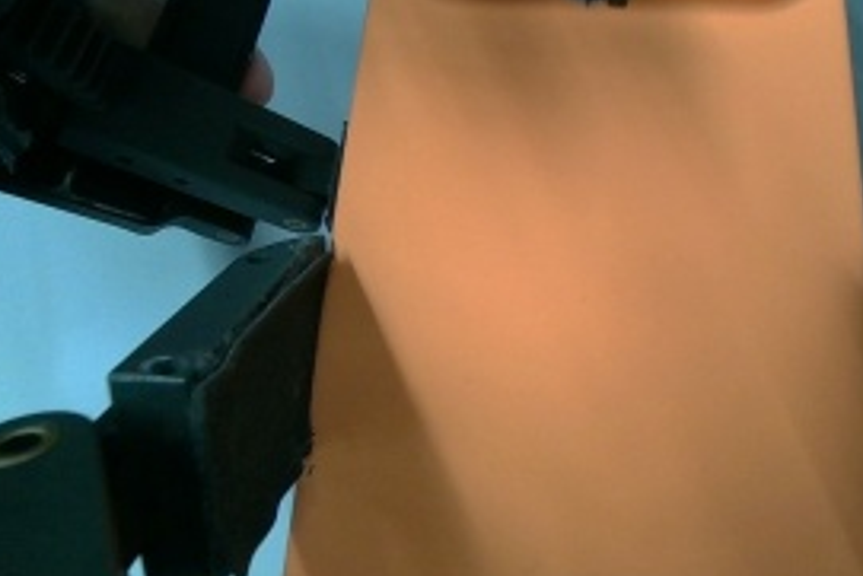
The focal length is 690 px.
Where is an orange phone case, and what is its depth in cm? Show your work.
Location: (593, 408)
Opposite edges: (335, 222), (861, 222)
Size in pixels = 861 − 335 = 526 px
Real size ≈ 6.4 cm
Depth = focal length × real size ÷ size in pixels = 690 × 6.4 ÷ 526 = 8.4 cm
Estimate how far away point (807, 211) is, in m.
0.08
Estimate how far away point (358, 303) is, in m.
0.08
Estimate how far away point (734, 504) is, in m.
0.08
